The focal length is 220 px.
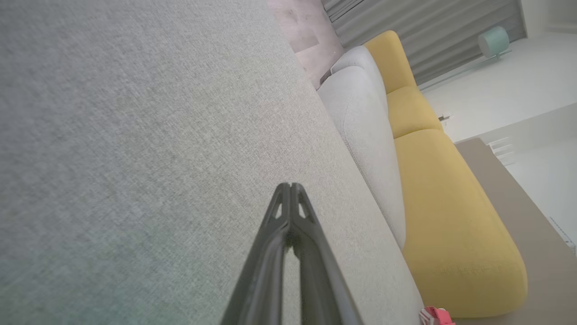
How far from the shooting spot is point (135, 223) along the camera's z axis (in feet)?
0.358

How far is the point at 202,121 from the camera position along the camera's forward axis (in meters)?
0.155

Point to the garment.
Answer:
(435, 316)

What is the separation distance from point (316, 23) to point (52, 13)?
2.683m

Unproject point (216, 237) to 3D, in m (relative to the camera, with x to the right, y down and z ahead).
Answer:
(-0.046, 0.042, 0.140)

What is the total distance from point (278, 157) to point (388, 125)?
128.0 centimetres

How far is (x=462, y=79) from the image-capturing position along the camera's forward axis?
258.5cm

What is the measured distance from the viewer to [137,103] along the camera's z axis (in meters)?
0.124

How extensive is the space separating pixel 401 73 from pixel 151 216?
2893 mm

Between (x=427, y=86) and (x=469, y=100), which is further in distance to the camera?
(x=427, y=86)

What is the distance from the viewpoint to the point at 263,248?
68 mm

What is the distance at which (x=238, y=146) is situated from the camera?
0.174 metres

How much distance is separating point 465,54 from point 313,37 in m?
2.333

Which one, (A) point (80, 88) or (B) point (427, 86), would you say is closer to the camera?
(A) point (80, 88)

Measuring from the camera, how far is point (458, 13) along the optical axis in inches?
103.91

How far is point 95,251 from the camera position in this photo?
95 mm

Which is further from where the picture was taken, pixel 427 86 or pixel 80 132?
pixel 427 86

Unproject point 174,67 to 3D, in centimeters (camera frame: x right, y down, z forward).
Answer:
(-7.9, -7.3, 15.0)
